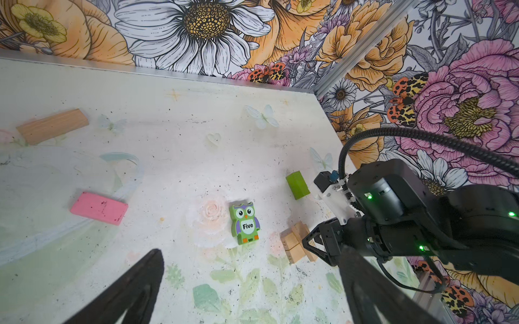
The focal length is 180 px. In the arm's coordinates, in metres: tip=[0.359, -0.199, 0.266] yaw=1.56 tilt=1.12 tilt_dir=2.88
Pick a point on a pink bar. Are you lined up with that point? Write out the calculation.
Pink bar: pixel (99, 208)
Going straight down, the gripper lands at: (176, 278)
Gap right in the image ≈ -0.125 m
Gap up in the image ≈ 0.079 m
Image right, in the arm's axes = (cos(yaw), sin(yaw)) = (cos(1.56), sin(1.56)) = (0.011, 1.000)
Image up, in the arm's axes = (-sin(yaw), cos(yaw)) = (-1.000, 0.011)
Move = gap right × image right + gap up × image up = -0.125 × (0.011, 1.000) + 0.079 × (-1.000, 0.011) = (-0.080, -0.124) m
New position = tip + move = (0.359, -0.199) + (-0.080, -0.124) = (0.279, -0.323) m
Distance to move = √((-0.080)² + (-0.124)²) = 0.148 m
Lined up (within 0.02 m)? 0.148 ≥ 0.02, so no
